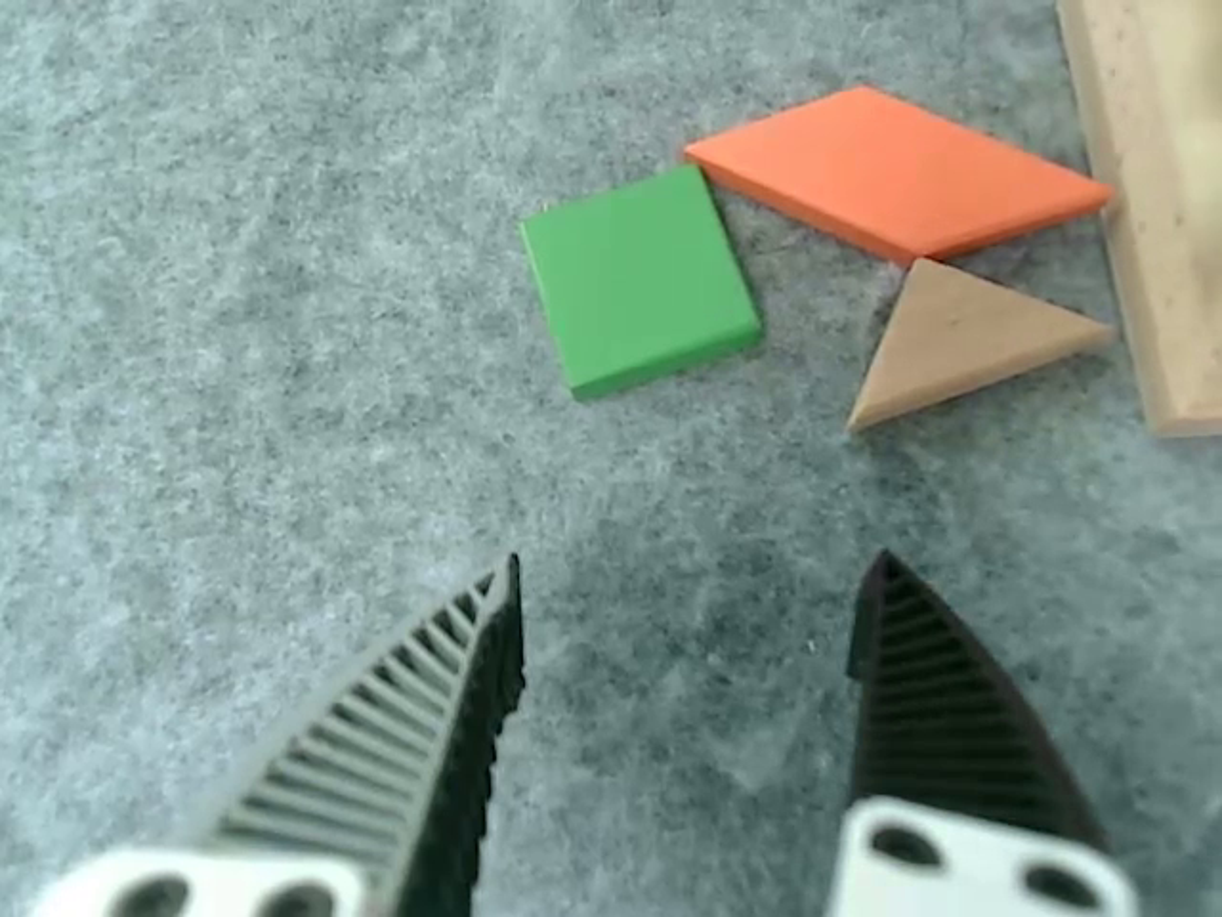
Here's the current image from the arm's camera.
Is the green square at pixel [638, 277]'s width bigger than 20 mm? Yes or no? Yes.
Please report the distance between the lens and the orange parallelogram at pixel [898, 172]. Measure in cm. 14.7 cm or so.
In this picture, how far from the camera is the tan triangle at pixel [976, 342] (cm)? That's 13.7 cm.
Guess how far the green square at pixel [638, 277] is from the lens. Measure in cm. It's roughly 14.3 cm from the lens.
